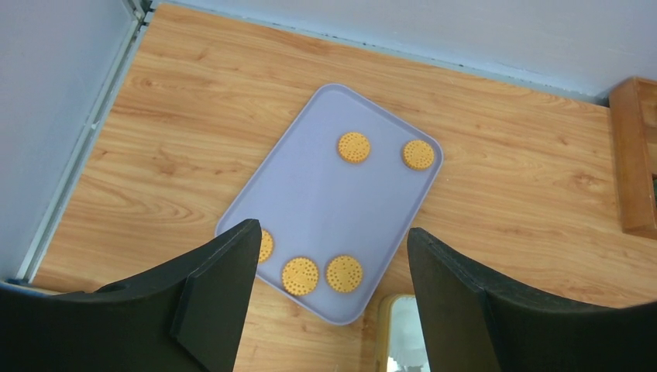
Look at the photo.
> Which of these is tinier in real life, the lilac tray at pixel (334,207) or the cookie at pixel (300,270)? Return JSON.
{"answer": "cookie"}
> Along the camera's axes, how far is it from the cookie at pixel (300,270) to the lilac tray at pixel (334,207) in each of left/right, up/down and forward/back? I need it in centimetres. Count right and up and forward as positive. Return JSON.
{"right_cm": 4.4, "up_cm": 8.0, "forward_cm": 4.1}
